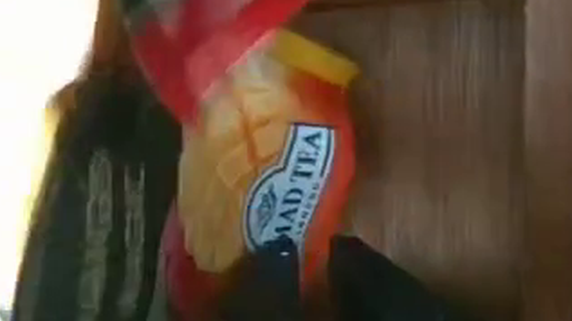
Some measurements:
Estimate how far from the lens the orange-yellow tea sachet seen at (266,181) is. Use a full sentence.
The distance between the lens and the orange-yellow tea sachet seen at (266,181) is 10.0 cm.

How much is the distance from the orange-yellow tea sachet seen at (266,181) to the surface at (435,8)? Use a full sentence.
In the real scene, the orange-yellow tea sachet seen at (266,181) and the surface at (435,8) are separated by 4.2 cm, point to point.

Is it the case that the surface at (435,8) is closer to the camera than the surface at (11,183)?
Yes

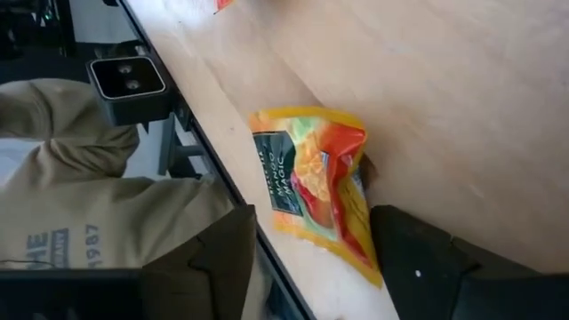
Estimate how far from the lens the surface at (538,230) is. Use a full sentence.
The distance between the lens and the surface at (538,230) is 6.1 cm.

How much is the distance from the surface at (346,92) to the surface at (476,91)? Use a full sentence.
In the real scene, the surface at (346,92) and the surface at (476,91) are separated by 3.6 cm, point to point.

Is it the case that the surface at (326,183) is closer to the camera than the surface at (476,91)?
No

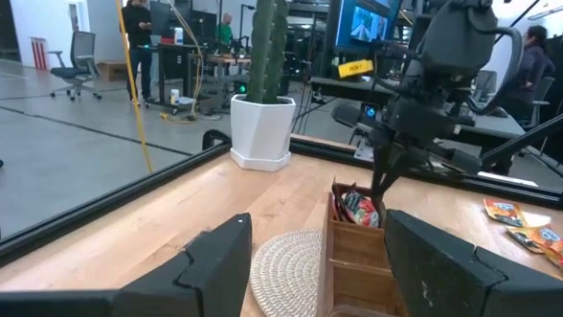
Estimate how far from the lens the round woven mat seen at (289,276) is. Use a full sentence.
The distance between the lens and the round woven mat seen at (289,276) is 34.4 cm.

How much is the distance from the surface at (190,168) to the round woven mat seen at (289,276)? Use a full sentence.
In the real scene, the surface at (190,168) and the round woven mat seen at (289,276) are separated by 33.6 cm, point to point.

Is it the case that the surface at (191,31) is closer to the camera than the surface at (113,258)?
No

